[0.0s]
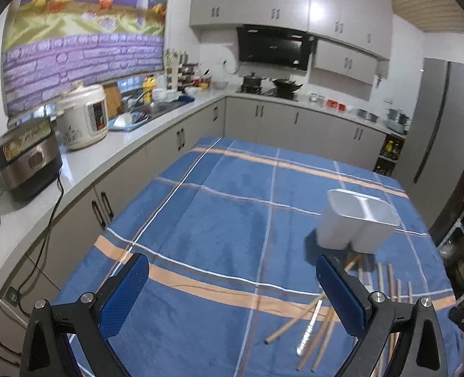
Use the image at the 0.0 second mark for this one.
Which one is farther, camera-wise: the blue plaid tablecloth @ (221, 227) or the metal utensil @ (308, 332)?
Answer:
blue plaid tablecloth
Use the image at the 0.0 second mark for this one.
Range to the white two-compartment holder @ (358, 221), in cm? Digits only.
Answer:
27.6
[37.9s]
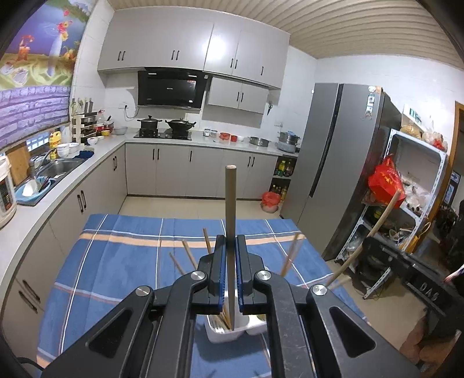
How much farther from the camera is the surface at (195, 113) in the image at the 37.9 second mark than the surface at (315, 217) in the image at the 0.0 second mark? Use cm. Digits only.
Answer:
188.7
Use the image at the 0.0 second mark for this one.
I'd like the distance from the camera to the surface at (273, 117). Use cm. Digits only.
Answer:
207.7
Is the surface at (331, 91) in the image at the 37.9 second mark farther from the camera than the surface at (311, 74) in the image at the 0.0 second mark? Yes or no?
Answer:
no
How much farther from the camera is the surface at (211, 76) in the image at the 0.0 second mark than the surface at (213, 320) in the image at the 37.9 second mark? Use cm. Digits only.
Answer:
218.3
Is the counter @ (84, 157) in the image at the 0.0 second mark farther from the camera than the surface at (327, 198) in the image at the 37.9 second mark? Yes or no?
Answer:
no
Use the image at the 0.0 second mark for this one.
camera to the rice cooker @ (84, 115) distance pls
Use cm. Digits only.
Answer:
62.5
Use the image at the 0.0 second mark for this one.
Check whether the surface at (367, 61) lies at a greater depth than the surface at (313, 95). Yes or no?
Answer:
no
